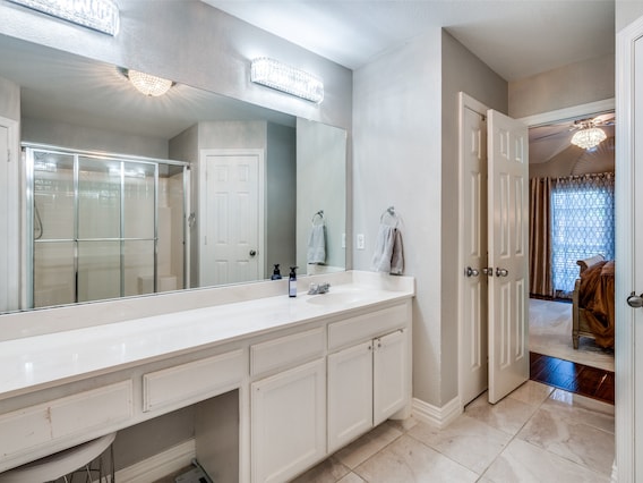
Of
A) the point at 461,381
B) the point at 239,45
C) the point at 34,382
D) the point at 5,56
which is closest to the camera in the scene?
the point at 34,382

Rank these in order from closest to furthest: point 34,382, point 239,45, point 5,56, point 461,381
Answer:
point 34,382 < point 5,56 < point 239,45 < point 461,381

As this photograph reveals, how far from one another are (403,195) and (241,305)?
49.0 inches

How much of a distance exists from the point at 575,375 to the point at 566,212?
389 cm

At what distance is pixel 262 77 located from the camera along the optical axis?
188cm

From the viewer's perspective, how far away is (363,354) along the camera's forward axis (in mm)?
1773

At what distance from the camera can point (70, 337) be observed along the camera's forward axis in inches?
50.6

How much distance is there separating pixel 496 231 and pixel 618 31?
1.18m

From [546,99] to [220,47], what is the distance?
2410 millimetres

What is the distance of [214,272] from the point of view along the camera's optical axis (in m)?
1.81

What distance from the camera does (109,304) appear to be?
1456 mm

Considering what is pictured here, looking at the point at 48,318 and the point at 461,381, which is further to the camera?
the point at 461,381

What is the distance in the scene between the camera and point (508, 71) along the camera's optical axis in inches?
99.2

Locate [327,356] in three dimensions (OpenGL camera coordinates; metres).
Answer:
(0.03, -0.56, -1.60)

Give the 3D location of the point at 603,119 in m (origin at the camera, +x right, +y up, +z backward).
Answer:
(3.32, 1.43, -3.81)

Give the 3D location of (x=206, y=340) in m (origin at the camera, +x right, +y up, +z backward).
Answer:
(-0.43, -0.37, -1.22)

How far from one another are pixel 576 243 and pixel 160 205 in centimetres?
637

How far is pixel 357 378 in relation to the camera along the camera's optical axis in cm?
174

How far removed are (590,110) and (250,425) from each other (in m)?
2.92

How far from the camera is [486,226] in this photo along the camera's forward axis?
241 centimetres

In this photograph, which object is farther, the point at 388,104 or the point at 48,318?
the point at 388,104

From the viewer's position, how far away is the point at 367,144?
7.86 ft

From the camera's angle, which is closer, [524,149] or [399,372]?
[399,372]
